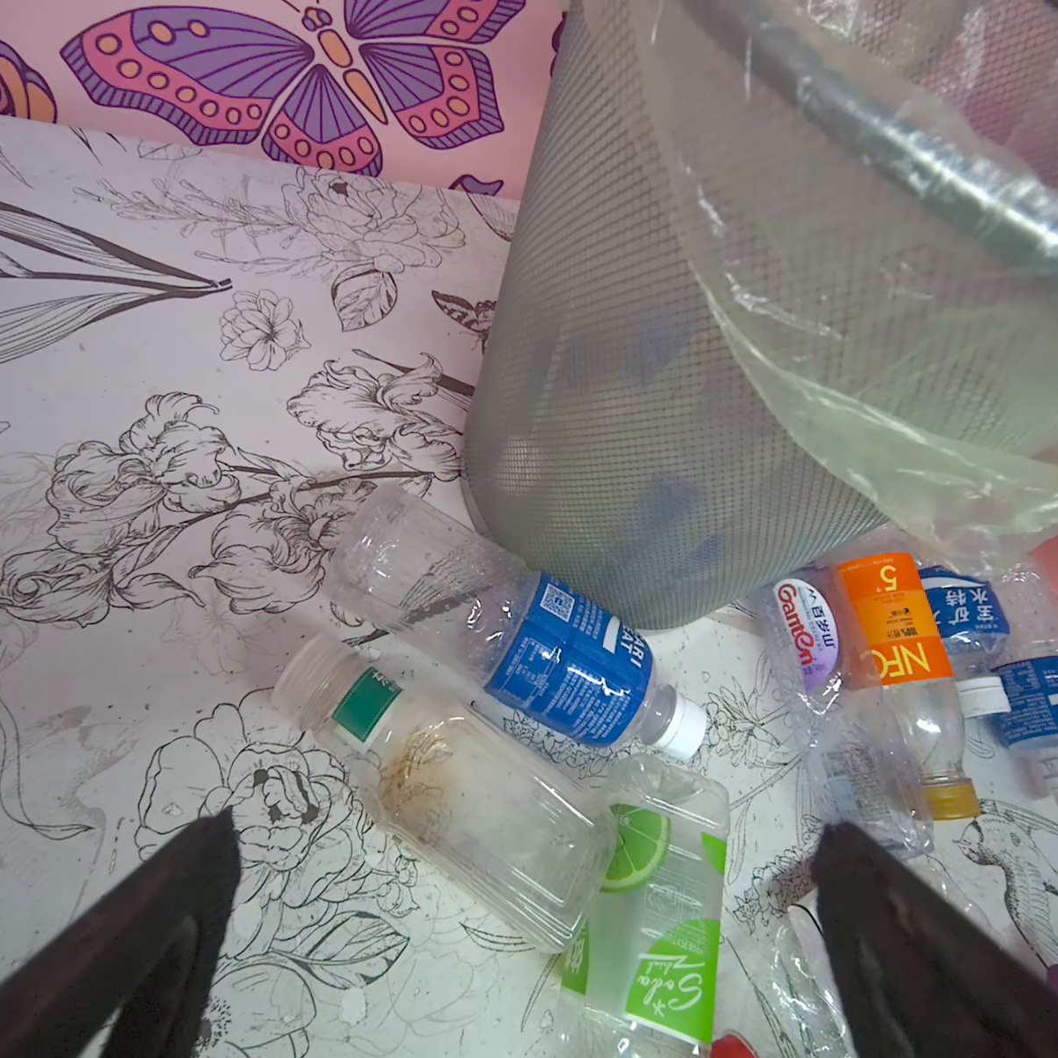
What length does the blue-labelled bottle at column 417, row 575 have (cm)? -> 22.9
